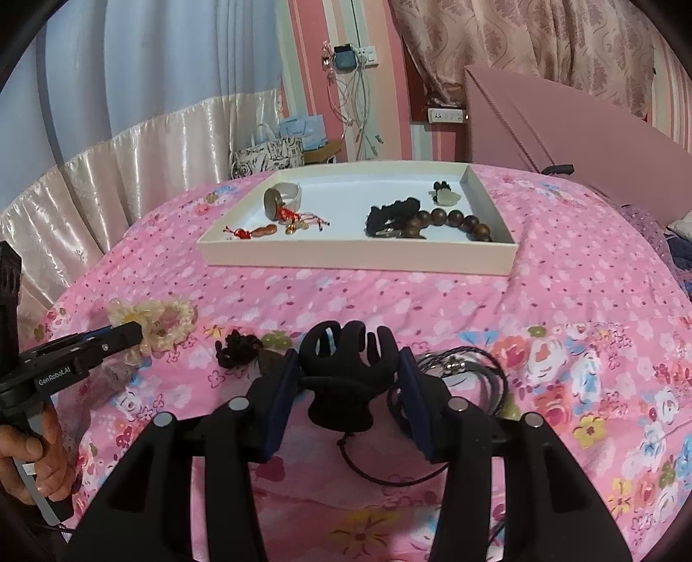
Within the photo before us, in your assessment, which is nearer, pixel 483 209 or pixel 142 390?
pixel 142 390

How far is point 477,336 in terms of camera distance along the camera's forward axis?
6.68 inches

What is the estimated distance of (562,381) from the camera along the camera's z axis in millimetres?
124

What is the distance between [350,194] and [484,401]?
1.084 feet

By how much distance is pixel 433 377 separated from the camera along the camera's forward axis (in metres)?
0.092

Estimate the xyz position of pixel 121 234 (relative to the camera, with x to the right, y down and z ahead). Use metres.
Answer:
(-0.529, -0.117, 0.452)

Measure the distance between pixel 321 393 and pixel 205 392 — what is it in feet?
0.351

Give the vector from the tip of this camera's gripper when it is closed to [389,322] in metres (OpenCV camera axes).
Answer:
(0.030, -0.008, 0.063)

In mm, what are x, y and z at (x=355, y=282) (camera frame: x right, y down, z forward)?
(8, -2, 232)

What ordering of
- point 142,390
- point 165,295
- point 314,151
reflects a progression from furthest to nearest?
point 314,151 → point 165,295 → point 142,390

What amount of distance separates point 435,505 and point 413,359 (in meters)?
0.082

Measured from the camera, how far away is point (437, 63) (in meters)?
0.733

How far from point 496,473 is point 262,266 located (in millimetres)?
266

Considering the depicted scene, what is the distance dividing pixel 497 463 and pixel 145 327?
26.0cm

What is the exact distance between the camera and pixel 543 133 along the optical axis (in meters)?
0.709

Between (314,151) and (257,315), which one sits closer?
(257,315)

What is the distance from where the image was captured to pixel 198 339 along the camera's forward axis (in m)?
0.200

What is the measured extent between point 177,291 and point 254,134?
891 mm

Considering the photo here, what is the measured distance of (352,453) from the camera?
12.2 cm

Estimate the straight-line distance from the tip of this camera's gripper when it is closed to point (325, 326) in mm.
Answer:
20

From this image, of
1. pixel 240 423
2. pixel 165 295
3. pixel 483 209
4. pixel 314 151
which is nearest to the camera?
pixel 240 423

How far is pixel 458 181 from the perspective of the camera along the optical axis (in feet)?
1.251

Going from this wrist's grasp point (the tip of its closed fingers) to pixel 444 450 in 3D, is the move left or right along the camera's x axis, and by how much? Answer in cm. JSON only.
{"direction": "right", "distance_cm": 2.7}

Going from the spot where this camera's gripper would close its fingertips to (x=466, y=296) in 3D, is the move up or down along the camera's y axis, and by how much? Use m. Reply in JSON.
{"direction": "up", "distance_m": 0.026}

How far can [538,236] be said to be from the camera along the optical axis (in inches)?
9.47

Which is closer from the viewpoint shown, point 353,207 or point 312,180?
point 353,207

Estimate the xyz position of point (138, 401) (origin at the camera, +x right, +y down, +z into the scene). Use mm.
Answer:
(-168, 95, 150)
